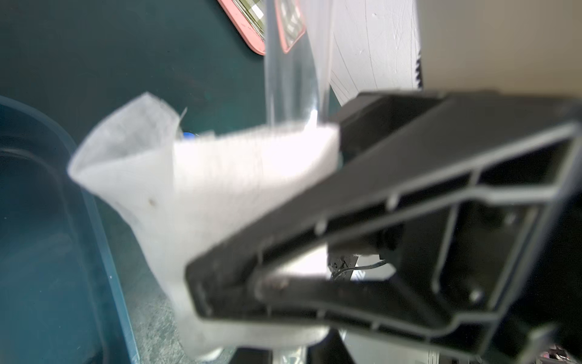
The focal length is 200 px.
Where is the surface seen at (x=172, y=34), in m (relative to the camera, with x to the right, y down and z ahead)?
(-0.167, -0.191, 0.295)

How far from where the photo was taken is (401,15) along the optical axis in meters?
0.456

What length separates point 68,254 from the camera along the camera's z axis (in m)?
0.178

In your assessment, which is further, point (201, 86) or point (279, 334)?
point (201, 86)

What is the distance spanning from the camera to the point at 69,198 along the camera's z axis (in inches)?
7.18

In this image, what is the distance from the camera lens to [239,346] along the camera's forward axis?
6.1 cm

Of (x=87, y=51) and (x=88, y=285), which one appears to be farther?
(x=87, y=51)

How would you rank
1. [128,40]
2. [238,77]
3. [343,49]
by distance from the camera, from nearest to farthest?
[128,40] < [238,77] < [343,49]

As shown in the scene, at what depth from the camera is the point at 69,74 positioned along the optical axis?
209 millimetres

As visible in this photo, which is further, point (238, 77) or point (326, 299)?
point (238, 77)

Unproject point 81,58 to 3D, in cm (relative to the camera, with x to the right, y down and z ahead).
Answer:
(-22.2, -11.8, 21.8)

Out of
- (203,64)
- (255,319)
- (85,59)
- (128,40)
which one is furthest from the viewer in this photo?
(203,64)

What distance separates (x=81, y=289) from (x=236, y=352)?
0.212 m

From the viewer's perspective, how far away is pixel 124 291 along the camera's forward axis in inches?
7.84

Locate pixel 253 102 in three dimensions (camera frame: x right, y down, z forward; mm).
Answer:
(-63, -122, 367)

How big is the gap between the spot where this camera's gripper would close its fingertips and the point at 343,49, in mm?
603

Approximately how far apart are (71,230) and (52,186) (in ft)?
0.132

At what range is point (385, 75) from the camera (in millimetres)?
524

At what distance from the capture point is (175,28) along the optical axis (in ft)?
0.985

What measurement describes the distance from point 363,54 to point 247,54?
319 mm

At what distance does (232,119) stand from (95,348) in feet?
0.929

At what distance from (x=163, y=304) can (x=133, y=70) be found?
257mm

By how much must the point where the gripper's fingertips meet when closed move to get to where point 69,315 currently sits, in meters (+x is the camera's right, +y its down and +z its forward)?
(-0.184, 0.061, 0.076)

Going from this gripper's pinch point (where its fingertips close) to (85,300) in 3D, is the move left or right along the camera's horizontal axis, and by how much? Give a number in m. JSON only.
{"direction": "left", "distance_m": 0.178}

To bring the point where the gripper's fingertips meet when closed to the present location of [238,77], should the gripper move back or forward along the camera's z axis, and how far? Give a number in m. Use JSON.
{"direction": "forward", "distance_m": 0.264}

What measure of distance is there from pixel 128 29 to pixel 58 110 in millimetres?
130

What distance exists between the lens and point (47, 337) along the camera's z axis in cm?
16.2
